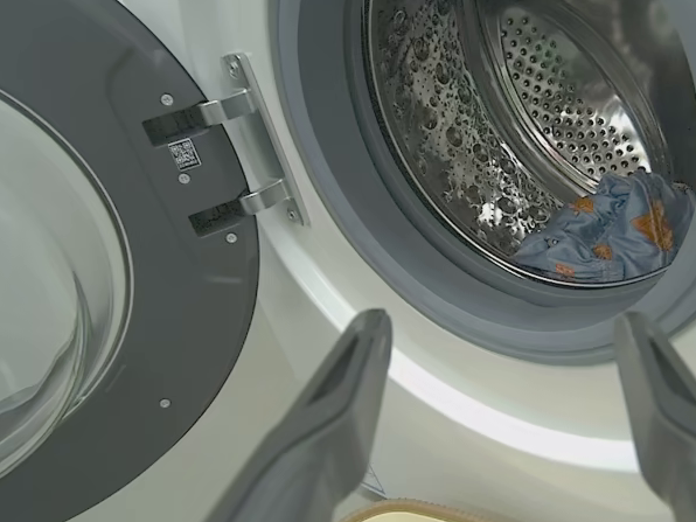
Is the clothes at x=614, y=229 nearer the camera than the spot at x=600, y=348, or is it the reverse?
The spot at x=600, y=348
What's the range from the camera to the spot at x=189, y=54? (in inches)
About 16.4 in
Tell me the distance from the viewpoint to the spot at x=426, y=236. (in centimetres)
About 45.3 cm
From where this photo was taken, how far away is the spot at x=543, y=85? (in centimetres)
About 62.6 cm
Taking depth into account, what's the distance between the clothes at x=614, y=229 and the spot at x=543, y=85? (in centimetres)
About 26.7 cm
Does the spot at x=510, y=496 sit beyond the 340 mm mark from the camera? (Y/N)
Y
